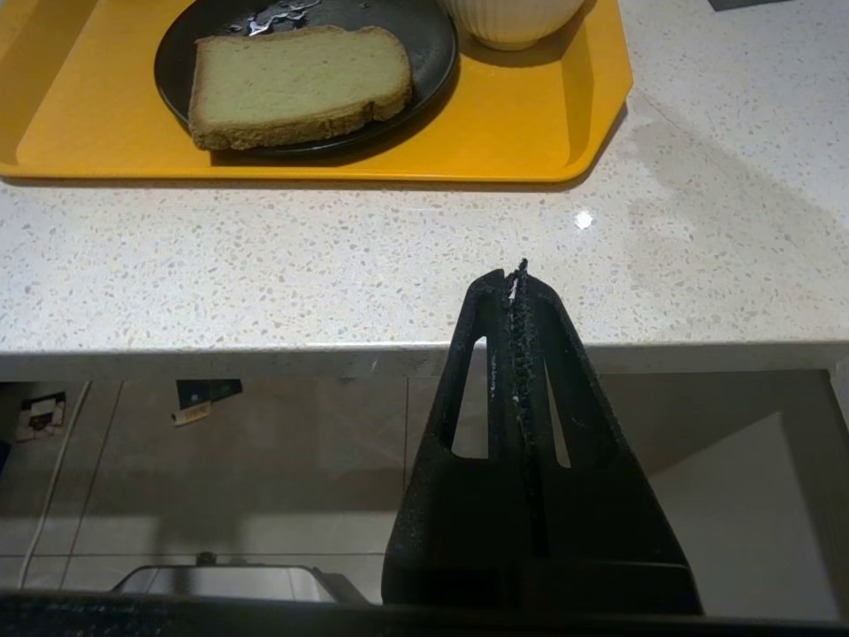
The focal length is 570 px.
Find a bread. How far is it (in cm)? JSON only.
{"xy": [293, 87], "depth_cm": 36.5}
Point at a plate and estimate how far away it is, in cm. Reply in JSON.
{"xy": [434, 45], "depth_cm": 39.9}
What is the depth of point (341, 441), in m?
1.17
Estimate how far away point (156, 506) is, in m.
1.10
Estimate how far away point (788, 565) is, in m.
0.43
